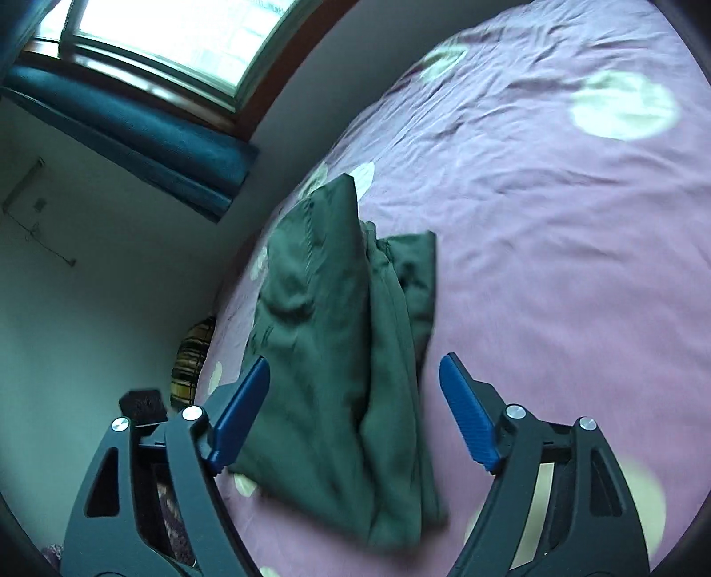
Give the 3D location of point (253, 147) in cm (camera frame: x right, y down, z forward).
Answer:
(-34.3, -46.8, 77.3)

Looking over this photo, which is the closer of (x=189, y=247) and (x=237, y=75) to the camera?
(x=237, y=75)

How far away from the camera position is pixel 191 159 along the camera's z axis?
66.1 cm

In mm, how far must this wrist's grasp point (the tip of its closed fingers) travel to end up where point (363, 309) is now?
62

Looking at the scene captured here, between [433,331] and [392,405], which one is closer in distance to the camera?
[392,405]

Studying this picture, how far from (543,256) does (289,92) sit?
2.498ft

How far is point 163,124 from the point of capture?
0.592 metres

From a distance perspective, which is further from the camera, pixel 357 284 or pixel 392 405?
pixel 357 284

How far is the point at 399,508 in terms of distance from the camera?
122 mm

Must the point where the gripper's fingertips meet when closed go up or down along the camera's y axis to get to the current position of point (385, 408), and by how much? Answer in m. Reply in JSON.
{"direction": "down", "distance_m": 0.036}

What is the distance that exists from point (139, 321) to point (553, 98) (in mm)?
1558

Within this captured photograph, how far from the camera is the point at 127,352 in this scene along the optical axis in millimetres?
943

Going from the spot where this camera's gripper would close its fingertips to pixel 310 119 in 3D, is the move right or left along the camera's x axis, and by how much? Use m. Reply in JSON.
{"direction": "left", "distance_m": 0.135}

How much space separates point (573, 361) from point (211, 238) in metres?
1.391

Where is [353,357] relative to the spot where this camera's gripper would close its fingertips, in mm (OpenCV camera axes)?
(-4, 9, 48)

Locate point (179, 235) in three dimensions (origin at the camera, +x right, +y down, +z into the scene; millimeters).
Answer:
(-881, -271, 1143)

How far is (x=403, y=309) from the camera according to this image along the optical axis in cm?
19.6

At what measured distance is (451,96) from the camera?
11.76 inches

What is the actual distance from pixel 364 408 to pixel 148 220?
142.1 cm

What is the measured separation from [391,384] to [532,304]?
0.104 metres

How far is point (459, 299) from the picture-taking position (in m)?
0.202

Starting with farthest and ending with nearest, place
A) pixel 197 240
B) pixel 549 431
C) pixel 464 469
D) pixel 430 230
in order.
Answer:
pixel 197 240, pixel 430 230, pixel 464 469, pixel 549 431

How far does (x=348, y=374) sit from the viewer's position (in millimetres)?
174

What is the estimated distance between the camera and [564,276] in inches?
5.37

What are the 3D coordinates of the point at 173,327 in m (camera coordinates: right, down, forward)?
(-0.929, 0.193, 1.154)

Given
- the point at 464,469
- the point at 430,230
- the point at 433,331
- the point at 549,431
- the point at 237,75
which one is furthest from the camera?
the point at 237,75

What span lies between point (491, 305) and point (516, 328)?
0.027 m
